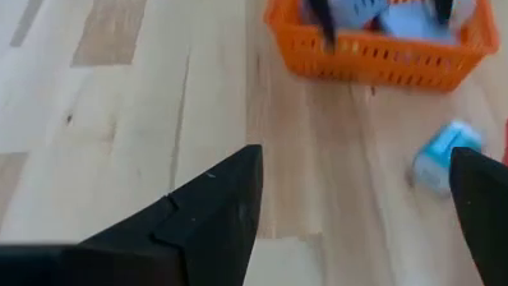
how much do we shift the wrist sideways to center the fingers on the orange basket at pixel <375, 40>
Just about 27 mm right.
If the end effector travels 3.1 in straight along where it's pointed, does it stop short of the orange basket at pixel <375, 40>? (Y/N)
Y
